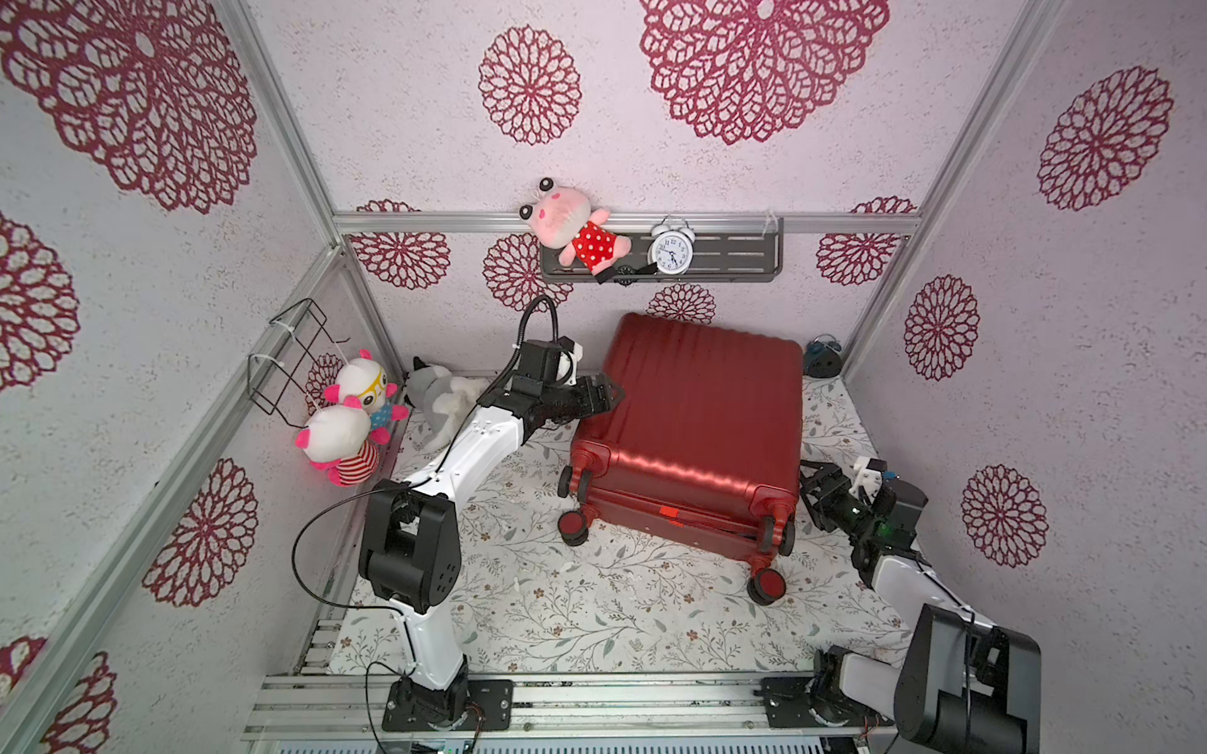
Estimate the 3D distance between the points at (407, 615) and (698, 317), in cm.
91.5
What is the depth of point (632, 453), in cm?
78.7
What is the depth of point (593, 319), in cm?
115.8
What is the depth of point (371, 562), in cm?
50.8
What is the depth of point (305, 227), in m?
0.896
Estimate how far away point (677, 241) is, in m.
0.919
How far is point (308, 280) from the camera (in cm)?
88.4
